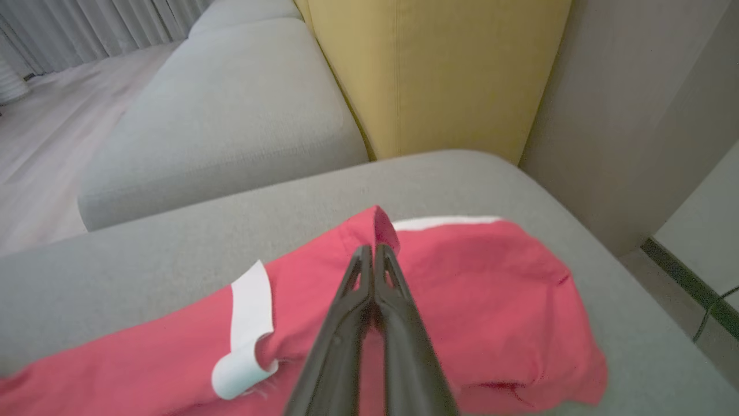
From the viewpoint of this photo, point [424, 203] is 13.1 inches away.
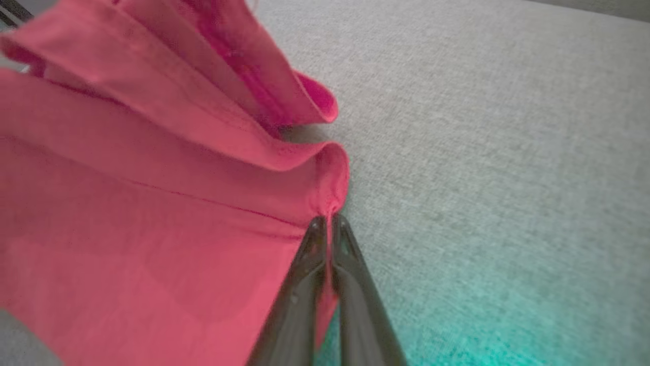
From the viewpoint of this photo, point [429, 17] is 6.1 inches away.
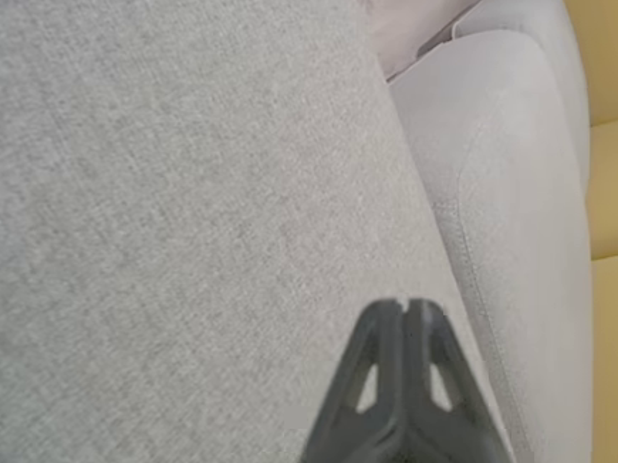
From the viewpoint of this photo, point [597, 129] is 101.9 inches away.
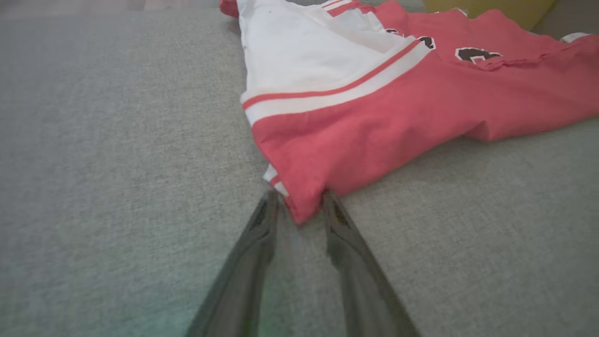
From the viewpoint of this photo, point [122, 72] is 5.7 inches away.
